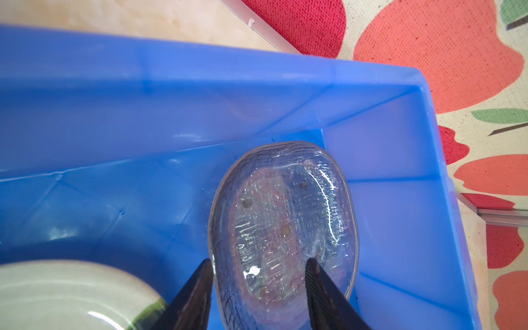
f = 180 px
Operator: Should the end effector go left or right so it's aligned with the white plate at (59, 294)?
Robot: The side of the gripper that the white plate at (59, 294) is on is the left.
